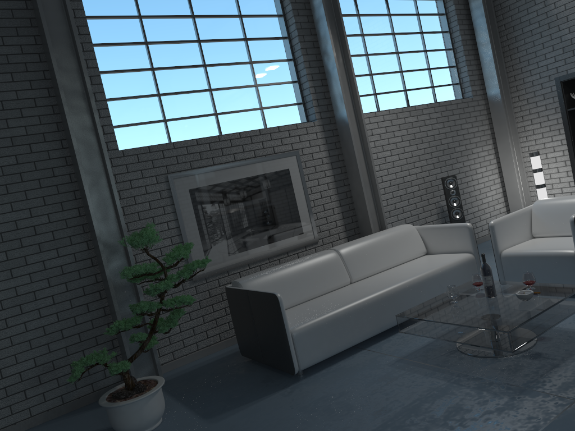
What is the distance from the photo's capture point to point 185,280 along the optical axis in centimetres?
322

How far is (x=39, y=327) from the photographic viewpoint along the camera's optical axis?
3.93m

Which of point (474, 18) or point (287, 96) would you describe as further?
point (474, 18)

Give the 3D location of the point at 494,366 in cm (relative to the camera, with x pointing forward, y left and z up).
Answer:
(311, -129, -94)

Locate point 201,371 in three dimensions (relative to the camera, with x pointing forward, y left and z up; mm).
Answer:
(4240, 729, -1332)

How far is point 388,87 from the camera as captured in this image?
6.42 metres

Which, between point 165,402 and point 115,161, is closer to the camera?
point 165,402

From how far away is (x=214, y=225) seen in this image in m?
4.76

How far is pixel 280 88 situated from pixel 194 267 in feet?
9.57

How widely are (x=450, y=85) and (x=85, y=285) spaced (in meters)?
5.50

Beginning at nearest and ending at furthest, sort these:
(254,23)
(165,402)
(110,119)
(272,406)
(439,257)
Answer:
(272,406), (165,402), (110,119), (439,257), (254,23)

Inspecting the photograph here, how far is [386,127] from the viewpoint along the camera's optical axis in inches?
239

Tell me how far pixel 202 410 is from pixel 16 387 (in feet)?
5.06

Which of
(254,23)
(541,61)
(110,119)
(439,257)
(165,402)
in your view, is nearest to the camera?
(165,402)

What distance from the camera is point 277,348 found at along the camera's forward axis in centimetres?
367

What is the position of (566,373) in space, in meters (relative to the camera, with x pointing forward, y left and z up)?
(2.83, -1.58, -0.90)

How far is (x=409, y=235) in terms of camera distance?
510 centimetres

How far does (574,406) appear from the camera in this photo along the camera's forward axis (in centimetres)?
248

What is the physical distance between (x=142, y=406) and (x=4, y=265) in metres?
1.62

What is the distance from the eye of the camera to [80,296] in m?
4.11

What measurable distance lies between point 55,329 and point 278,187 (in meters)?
2.45

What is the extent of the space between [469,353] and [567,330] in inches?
27.5
